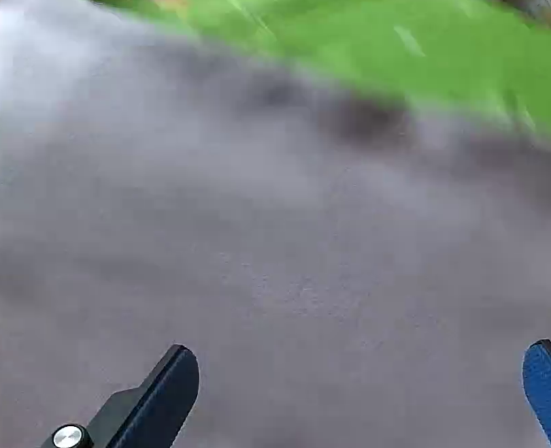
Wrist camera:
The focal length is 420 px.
> distance from camera to pixel (186, 291) (centimeters)? Round it. Say it as you would aloud.
Seventeen centimetres.
> How much distance separates the camera from pixel (49, 404) (centimeters)? Round it. Say it as you would aloud.
Fourteen centimetres.
> How far is pixel (186, 291) to pixel (337, 314) (centimeters)? Round it. Say it as you would aloud.
Six centimetres.
